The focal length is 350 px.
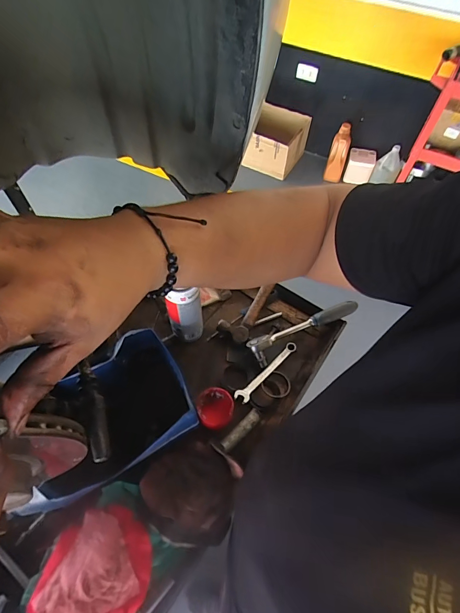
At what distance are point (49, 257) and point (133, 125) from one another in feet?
1.171

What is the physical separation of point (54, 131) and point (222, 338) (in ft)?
1.545

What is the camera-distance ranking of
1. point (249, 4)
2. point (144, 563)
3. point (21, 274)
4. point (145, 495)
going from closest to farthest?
1. point (21, 274)
2. point (249, 4)
3. point (144, 563)
4. point (145, 495)

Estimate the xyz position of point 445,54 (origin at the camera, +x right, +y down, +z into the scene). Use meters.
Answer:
(0.896, -1.051, 1.457)

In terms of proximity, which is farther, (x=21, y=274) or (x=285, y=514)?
(x=285, y=514)

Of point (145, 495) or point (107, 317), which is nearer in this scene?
point (107, 317)

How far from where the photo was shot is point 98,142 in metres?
0.501

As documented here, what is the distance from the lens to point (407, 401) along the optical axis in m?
0.245

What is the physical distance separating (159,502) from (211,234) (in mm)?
458

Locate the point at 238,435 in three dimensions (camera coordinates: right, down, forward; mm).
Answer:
(15, 230, 621)

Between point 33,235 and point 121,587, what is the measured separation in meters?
0.520

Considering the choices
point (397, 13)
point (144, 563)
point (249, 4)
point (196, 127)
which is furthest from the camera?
point (397, 13)

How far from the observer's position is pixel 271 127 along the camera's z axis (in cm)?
223.1

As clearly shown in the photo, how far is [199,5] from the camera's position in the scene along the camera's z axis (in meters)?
0.290

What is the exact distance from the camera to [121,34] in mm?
366

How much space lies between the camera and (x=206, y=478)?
56.8 cm

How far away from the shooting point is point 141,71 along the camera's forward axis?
0.388 meters

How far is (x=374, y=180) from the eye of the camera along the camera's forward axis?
208.1 cm

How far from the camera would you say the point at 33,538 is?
55.1 centimetres

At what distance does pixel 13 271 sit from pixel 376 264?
0.908 ft

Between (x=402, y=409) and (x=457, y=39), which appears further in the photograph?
(x=457, y=39)

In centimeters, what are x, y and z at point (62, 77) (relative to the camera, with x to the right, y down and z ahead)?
(-20.5, -28.1, 42.9)

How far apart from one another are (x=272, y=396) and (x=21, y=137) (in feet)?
1.901
